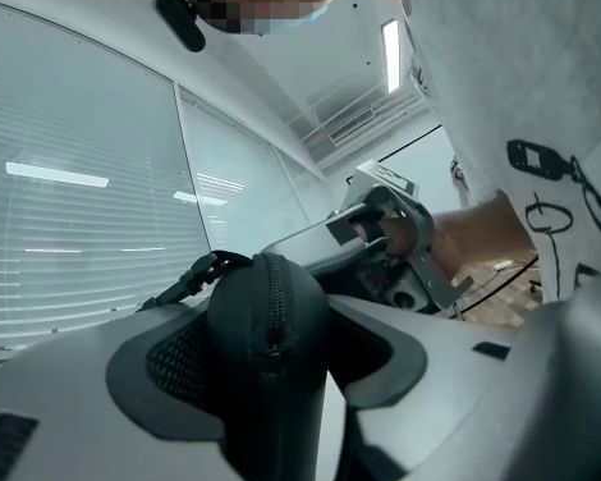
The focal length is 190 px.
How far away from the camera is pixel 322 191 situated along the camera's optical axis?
2.94 m

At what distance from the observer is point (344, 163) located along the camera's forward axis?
12.553ft

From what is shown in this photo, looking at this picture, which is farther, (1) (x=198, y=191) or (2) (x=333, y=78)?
(2) (x=333, y=78)

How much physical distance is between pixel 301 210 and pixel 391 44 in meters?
2.10

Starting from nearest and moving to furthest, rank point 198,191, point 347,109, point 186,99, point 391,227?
point 391,227 < point 198,191 < point 186,99 < point 347,109

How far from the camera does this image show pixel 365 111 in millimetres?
2831

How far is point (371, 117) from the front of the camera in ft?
9.43

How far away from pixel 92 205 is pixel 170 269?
26.2cm

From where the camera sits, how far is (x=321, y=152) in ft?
11.97

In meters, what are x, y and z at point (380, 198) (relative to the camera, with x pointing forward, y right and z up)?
(0.164, 0.071, 0.035)

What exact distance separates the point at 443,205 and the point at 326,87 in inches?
98.60

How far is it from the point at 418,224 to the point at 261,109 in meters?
2.46

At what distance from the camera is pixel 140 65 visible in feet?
1.59

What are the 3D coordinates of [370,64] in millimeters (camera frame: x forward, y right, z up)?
(2202, 1200, 2626)

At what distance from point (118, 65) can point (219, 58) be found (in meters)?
1.59

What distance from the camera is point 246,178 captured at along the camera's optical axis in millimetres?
1025

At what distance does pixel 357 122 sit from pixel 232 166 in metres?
2.97

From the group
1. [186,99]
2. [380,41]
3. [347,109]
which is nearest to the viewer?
[186,99]

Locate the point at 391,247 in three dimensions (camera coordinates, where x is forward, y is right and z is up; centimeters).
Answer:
(16.0, 7.7, -0.7)

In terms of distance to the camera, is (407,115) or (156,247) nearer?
(156,247)

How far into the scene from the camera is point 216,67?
131.7 cm

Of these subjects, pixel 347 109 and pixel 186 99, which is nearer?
pixel 186 99

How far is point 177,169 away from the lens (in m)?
0.58
